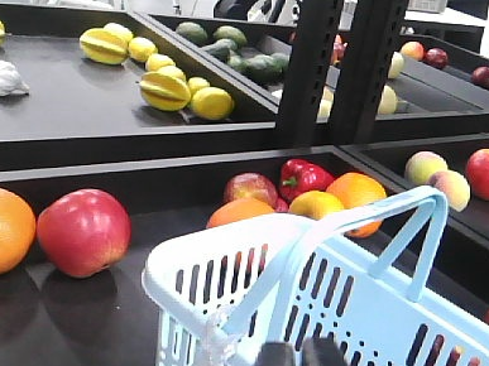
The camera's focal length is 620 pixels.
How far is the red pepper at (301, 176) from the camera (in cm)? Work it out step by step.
Actual size ≈ 7.2 cm
Edge pixels: (280, 184), (323, 169)
Apparent size = √((323 − 280)² + (184 − 169)²) = 46 px
Depth = focal length × actual size / apparent size = 620 × 7.2 / 46 = 97.0 cm
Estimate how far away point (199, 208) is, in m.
0.903
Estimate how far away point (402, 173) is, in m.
1.159
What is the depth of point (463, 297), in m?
0.844
